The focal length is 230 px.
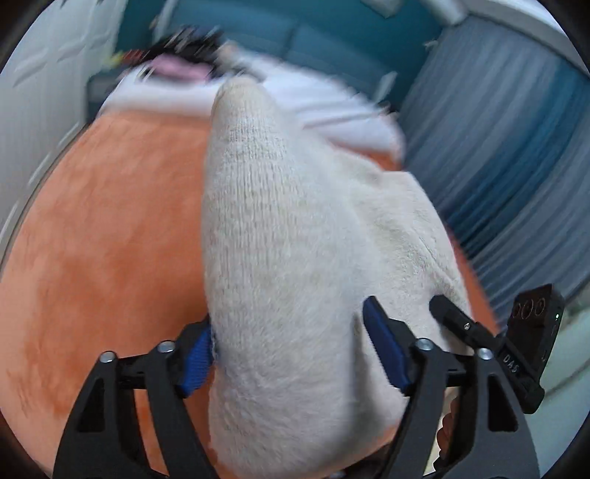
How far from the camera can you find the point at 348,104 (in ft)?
3.83

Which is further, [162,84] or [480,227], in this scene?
[480,227]

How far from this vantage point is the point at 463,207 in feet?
4.49

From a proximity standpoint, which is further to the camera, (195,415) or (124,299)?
(124,299)

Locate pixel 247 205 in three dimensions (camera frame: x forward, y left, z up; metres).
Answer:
(0.109, 0.023, 0.017)

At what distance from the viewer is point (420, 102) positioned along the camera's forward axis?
1676mm

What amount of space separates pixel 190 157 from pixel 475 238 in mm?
1738

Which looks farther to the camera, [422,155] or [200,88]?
[422,155]

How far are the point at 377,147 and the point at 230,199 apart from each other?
1464mm

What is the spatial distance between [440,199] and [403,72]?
1.34 m

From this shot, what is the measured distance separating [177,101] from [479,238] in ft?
6.18

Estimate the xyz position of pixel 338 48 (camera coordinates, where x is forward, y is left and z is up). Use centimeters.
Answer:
(130.4, -34.8, 153.3)

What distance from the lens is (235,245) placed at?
103 millimetres

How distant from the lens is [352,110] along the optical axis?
1176 mm

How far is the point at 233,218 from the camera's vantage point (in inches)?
4.22

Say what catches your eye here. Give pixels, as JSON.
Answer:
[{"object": "grey-blue curtain", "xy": [498, 166]}, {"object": "orange bed cover", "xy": [92, 240]}, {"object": "cream knit garment", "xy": [280, 228]}]

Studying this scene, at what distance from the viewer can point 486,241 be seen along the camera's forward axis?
1.13 meters

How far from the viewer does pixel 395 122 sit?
6.559 feet
